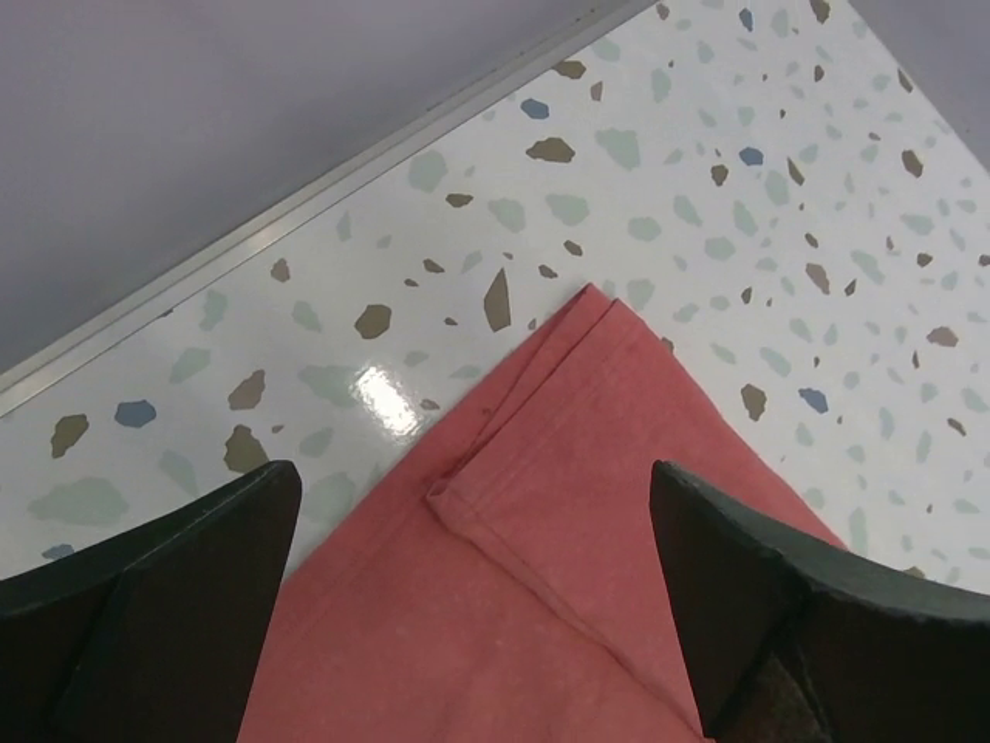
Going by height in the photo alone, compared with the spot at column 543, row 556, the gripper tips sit higher.
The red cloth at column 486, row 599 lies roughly 14.5 cm from the fingertips.
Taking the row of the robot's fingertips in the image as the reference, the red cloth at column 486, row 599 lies below it.
